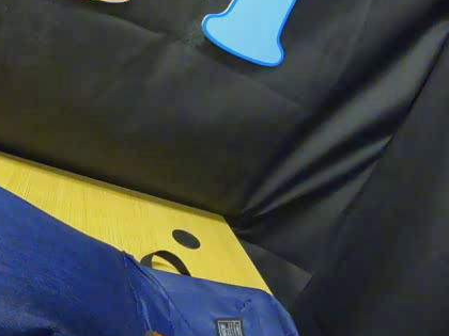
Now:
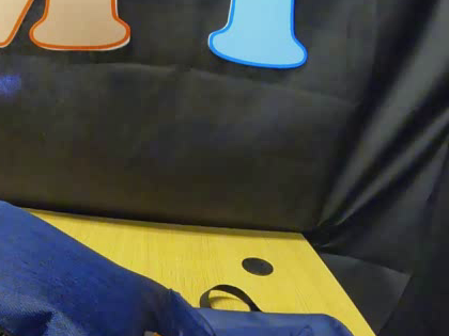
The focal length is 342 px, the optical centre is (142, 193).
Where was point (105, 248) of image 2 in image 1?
[44, 200]
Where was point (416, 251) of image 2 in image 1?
[321, 254]
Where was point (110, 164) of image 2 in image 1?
[66, 113]
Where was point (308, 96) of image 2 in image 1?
[271, 94]
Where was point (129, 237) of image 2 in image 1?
[66, 189]
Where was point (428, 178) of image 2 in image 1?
[348, 192]
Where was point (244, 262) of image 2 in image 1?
[174, 234]
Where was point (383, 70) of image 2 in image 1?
[342, 91]
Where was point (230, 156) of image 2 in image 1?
[182, 130]
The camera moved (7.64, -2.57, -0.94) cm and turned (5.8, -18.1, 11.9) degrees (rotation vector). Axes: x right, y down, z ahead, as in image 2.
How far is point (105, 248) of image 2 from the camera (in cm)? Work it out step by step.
Match in image 1: (44, 200)
Lens distortion: too large to triangulate
Depth by eye ≈ 50.6 cm
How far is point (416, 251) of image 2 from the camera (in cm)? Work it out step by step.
Match in image 1: (321, 254)
Lens distortion: too large to triangulate
Depth by eye ≈ 56.8 cm
